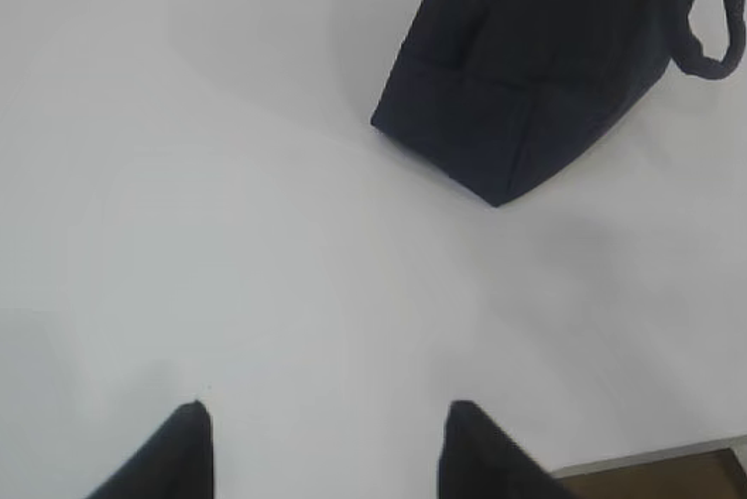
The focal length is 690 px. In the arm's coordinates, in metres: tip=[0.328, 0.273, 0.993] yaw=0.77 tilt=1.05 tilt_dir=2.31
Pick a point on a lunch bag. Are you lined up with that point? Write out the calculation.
Lunch bag: at (540, 67)
Going straight down, the gripper lands: below the image
Offset right in the image ≈ 0.146 m
Offset up in the image ≈ 0.328 m
Image right, in the arm's axes = (cos(yaw), sin(yaw)) = (cos(0.77), sin(0.77)) = (0.718, 0.696)
Image up, in the arm's axes = (-sin(yaw), cos(yaw)) = (-0.696, 0.718)
Move = offset right * image right + offset up * image up = 0.146 * (0.718, 0.696) + 0.328 * (-0.696, 0.718) = (-0.123, 0.337) m
Target = tip + move = (0.328, 0.273) + (-0.123, 0.337) = (0.205, 0.610) m
Distance to move = sqrt((-0.123)^2 + 0.337^2) = 0.359 m
Lined up (within 0.02 m)? 0.359 >= 0.02, so no
